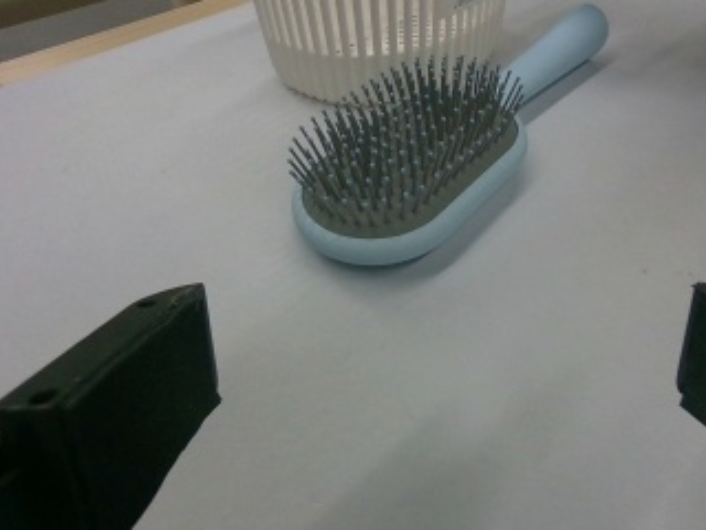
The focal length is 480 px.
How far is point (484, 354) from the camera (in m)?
0.168
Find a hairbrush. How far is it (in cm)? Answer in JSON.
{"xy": [409, 153], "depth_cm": 19.1}
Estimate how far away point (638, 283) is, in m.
0.185
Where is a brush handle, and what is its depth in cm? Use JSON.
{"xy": [572, 40], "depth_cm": 27.8}
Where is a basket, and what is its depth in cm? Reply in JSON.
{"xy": [338, 40], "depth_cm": 24.1}
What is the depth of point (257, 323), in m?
0.180
